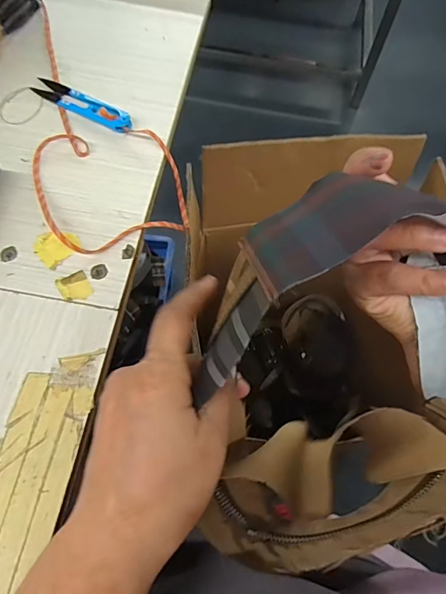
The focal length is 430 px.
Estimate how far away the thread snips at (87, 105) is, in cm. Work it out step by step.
Edge pixels: (31, 87), (131, 129)
Physical size: about 9.7 cm
Size in the image = sqrt((131 - 31)^2 + (129 - 87)^2) = 108 px
Depth = focal length * physical size / size in the image = 430 * 9.7 / 108 = 38.6 cm
